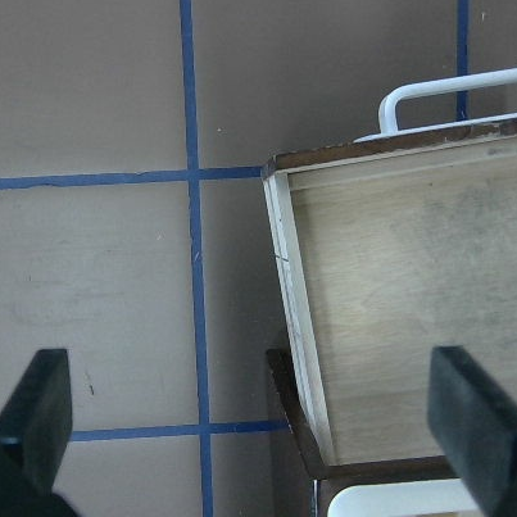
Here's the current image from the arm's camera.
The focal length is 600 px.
For the drawer at <440, 288>, what's the left/right correction for the gripper? [metres]
Right by 0.150 m

How much reach is still needed along the approach axis to get level with the drawer at <440, 288>? [metres]
Roughly 0.263 m

